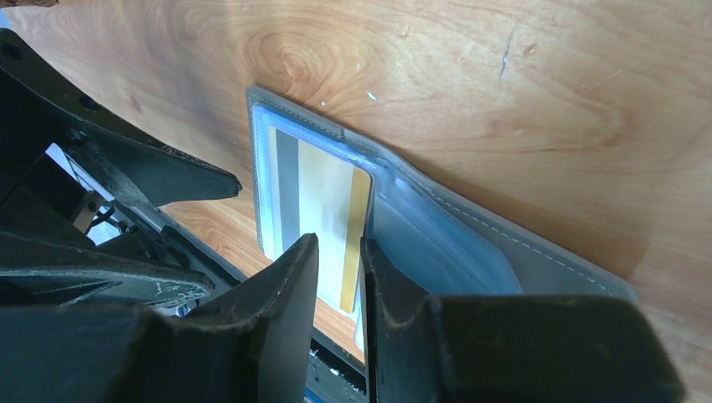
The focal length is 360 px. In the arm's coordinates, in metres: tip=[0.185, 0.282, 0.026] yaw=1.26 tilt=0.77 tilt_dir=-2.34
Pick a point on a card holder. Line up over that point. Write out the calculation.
Card holder: pixel (463, 252)
Where the gripper would land: (345, 237)
Offset right in the image ≈ 0.050 m
Offset up in the image ≈ 0.019 m (measured in the arm's xy plane; from this camera angle, the point appears below the landing spot)
Image right, in the arm's axes = (cos(yaw), sin(yaw)) = (cos(1.26), sin(1.26)) = (0.306, 0.952)
Image up, in the arm's axes = (-sin(yaw), cos(yaw)) = (-0.952, 0.306)
Move = offset right × image right + offset up × image up = 0.050 × (0.306, 0.952) + 0.019 × (-0.952, 0.306) = (-0.003, 0.053) m
Goal = tip + move = (0.185, 0.282) + (-0.003, 0.053) = (0.182, 0.335) m
Distance to move = √((-0.003)² + 0.053²) = 0.053 m
Lined up already (within 0.02 m)? 0.053 ≥ 0.02, so no
